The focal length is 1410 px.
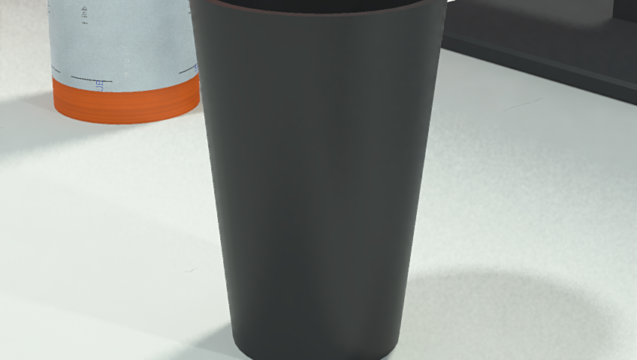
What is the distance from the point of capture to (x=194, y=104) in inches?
25.27

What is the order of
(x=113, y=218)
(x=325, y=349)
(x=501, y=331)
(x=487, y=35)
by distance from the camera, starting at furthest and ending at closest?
(x=487, y=35) > (x=113, y=218) > (x=501, y=331) > (x=325, y=349)

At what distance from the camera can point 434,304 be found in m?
0.458

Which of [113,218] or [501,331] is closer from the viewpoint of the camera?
[501,331]

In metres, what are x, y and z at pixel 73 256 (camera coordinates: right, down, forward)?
(-0.085, 0.027, 0.490)

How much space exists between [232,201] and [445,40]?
0.352 m

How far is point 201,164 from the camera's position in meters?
0.575

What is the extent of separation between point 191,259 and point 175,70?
0.512 ft

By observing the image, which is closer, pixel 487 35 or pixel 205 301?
pixel 205 301

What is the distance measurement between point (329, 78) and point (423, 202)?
0.575ft

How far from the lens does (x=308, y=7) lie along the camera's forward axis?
1.422 ft

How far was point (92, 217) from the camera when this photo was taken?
52.3cm

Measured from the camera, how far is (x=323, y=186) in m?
0.386

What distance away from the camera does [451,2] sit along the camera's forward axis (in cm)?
78.9

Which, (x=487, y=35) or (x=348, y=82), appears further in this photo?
(x=487, y=35)

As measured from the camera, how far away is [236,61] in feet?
1.238

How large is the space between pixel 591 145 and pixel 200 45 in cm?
25.8

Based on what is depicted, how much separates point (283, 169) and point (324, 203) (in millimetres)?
15

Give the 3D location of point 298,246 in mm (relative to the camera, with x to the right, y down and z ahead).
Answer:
(-6, 19, 395)

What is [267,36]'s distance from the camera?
0.369 meters

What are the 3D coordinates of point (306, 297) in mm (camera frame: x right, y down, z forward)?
(-4, 33, 402)

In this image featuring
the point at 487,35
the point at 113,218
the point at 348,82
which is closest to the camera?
the point at 348,82
